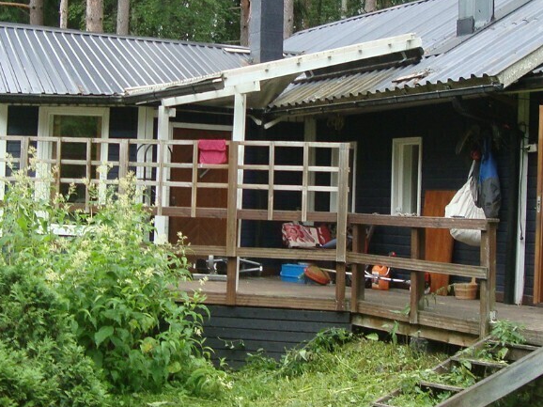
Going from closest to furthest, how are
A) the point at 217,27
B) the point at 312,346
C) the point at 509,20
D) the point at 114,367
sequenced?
the point at 114,367 → the point at 312,346 → the point at 509,20 → the point at 217,27

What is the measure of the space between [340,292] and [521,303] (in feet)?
6.63

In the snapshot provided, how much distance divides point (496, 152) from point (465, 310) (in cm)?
212

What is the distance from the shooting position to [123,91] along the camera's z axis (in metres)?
13.4

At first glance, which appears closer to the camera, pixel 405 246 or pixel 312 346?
pixel 312 346

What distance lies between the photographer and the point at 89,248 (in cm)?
874

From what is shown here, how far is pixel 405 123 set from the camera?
12.7 meters

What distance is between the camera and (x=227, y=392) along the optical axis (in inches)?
356

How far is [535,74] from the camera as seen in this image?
32.6ft

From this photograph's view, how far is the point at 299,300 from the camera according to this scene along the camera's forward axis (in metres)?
10.5

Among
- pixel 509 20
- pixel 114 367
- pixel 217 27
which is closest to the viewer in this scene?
pixel 114 367

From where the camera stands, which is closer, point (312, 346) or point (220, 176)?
point (312, 346)

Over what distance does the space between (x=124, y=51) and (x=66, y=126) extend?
1.84 m

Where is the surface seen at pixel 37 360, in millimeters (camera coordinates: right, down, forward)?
(-1435, 958, 6125)

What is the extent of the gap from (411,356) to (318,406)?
1.54 metres

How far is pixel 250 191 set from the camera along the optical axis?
49.6 ft

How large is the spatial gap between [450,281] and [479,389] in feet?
14.9

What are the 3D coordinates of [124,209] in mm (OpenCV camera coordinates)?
(-1367, 50, 9270)

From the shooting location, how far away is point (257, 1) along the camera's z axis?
48.1 ft

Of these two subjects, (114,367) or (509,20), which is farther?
(509,20)

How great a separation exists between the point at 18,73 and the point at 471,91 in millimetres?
6702

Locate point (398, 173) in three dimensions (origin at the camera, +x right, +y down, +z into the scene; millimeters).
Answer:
(1627, -389, 12826)

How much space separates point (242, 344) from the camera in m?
10.5
